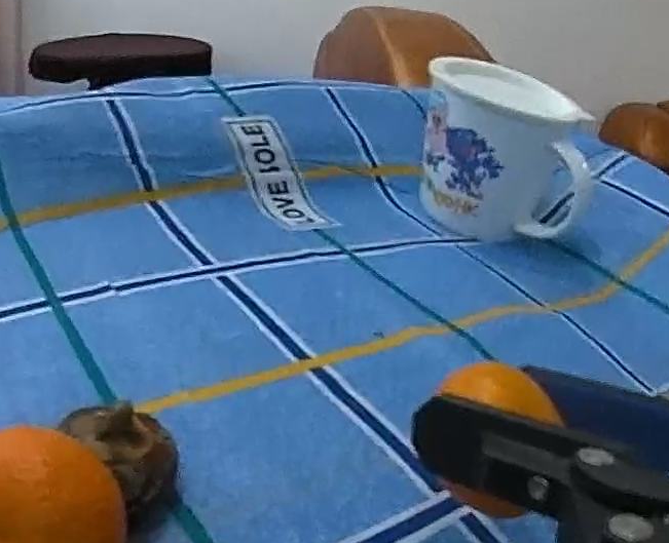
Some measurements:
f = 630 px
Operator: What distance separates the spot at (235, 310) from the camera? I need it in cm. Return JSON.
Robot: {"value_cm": 26.2}
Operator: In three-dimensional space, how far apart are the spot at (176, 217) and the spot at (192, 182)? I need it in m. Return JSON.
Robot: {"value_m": 0.030}
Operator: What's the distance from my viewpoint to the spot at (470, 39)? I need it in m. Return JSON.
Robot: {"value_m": 1.427}
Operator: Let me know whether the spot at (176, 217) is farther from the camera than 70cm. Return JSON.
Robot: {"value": false}
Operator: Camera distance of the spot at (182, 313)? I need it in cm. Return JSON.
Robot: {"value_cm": 25.3}
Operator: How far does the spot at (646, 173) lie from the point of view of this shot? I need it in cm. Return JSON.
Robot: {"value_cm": 43.4}
